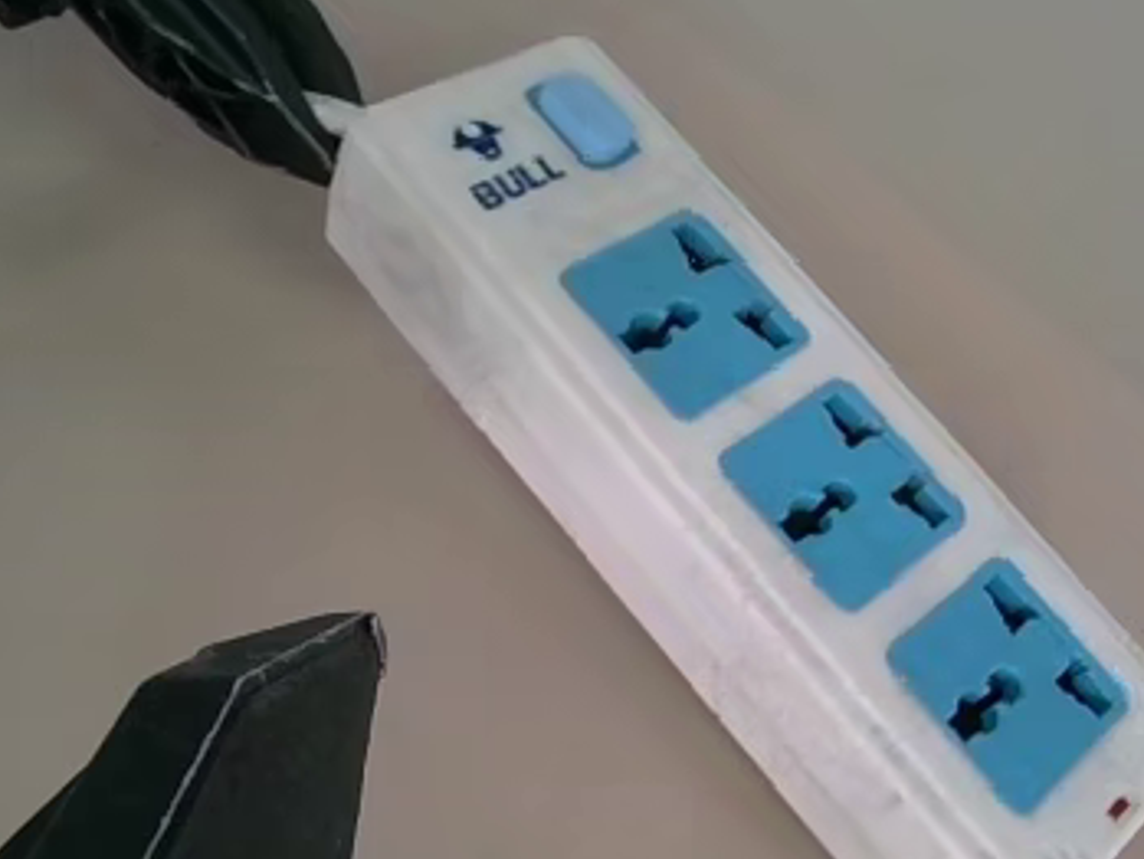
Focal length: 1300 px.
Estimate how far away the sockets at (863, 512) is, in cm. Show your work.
Physical size: about 3.8 cm
Opposite edges: (781, 413), (911, 570)
Size in the image = sqrt((911 - 781)^2 + (570 - 413)^2) = 204 px
Depth = focal length * physical size / size in the image = 1300 * 3.8 / 204 = 24.2 cm
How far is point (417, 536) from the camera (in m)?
0.255
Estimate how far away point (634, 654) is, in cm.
25.2
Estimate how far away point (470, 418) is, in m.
0.258
